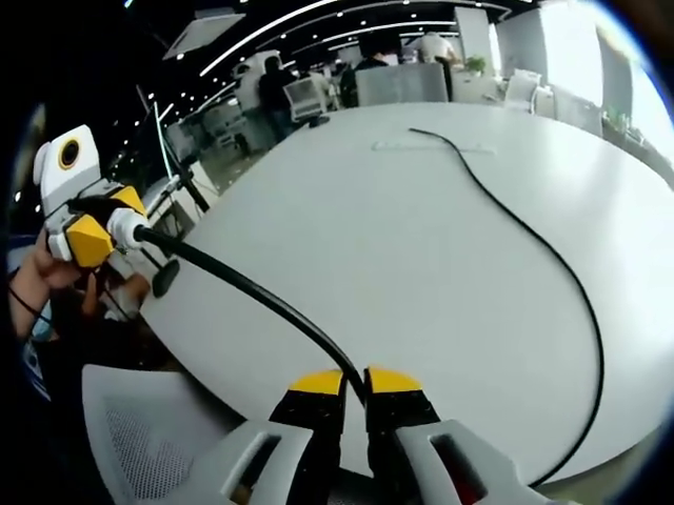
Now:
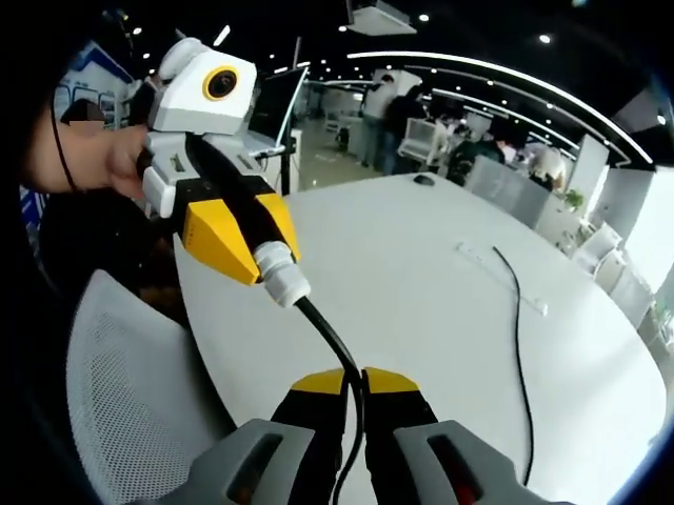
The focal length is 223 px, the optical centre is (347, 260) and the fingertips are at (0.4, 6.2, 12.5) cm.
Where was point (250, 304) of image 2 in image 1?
[214, 309]
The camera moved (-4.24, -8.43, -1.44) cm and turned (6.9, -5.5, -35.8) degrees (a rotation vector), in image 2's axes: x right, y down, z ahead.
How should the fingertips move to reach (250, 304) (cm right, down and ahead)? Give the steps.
In image 1: (214, 309)
Lens distortion: too large to triangulate
Depth ≈ 32.5 cm
Right of the camera ≈ -15.4 cm
Down from the camera ≈ 7.0 cm
From the fingertips = (right, down, depth) − fingertips = (-15.4, 7.0, 32.5) − (0.4, 6.2, 12.5) = (-15.8, 0.8, 20.0) cm
Between the fingers? no
